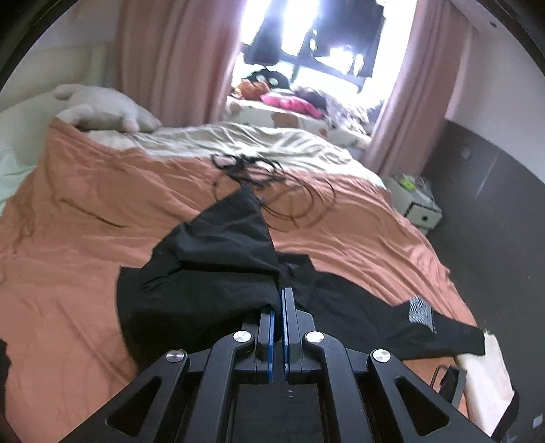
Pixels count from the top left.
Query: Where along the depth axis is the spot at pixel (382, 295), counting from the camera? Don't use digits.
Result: fifty centimetres
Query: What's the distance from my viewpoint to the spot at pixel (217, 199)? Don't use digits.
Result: sixty-one centimetres
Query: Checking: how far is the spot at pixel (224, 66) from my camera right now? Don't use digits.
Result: one hundred one centimetres
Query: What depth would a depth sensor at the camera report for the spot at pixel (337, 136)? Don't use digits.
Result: one hundred forty-six centimetres
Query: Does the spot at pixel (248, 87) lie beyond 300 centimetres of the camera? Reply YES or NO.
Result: NO
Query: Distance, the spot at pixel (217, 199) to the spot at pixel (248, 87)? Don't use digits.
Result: one hundred thirty-three centimetres
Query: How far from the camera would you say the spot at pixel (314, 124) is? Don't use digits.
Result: one hundred forty-one centimetres
